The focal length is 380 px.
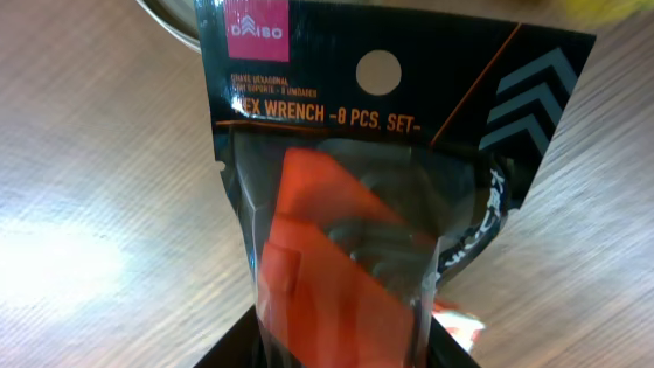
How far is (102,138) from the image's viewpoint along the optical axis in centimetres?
14.2

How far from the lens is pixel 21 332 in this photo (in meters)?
0.163

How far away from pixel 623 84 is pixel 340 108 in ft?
0.449

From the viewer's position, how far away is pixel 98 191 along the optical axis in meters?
0.148

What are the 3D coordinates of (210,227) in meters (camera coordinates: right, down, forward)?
(-0.047, 0.018, 0.155)

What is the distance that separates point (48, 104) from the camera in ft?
0.452

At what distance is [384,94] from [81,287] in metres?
0.152

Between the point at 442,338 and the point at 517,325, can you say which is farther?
the point at 517,325

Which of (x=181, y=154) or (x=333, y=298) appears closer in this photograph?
(x=333, y=298)

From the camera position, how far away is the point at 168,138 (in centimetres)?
14.4

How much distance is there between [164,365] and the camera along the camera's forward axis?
0.173m

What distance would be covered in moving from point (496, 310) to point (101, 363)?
182mm

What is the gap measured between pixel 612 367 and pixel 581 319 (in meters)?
0.039

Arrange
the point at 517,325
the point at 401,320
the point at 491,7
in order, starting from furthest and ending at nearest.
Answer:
the point at 517,325, the point at 491,7, the point at 401,320

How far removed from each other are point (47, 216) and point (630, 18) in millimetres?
239

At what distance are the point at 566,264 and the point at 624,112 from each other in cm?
7.1

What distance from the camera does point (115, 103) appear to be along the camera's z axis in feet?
0.456

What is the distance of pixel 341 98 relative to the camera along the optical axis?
0.265ft

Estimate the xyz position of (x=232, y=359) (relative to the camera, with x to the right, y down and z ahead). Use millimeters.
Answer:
(-16, 30, 66)

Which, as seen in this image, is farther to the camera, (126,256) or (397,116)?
(126,256)

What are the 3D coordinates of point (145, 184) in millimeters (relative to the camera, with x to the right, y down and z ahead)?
(-70, 0, 148)

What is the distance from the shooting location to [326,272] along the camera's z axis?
71 millimetres

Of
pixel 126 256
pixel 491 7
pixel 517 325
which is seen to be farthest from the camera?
pixel 517 325
